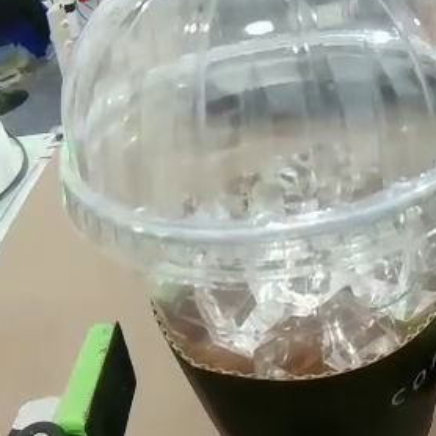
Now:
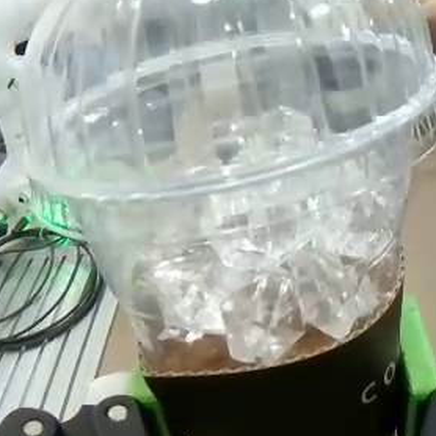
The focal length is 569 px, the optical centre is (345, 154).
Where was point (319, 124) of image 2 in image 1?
moved
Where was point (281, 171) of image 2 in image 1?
moved
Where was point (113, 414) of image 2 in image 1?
on the gripper
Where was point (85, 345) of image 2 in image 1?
out of view
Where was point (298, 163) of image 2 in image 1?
moved
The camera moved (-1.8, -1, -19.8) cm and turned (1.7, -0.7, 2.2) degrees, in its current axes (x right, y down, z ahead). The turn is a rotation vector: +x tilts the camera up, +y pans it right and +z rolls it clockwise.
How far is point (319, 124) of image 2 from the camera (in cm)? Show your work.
In image 1: it moved, so can't triangulate
Depth ≈ 8.2 cm
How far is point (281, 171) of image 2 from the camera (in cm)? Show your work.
In image 1: it moved, so can't triangulate
Depth ≈ 7.9 cm
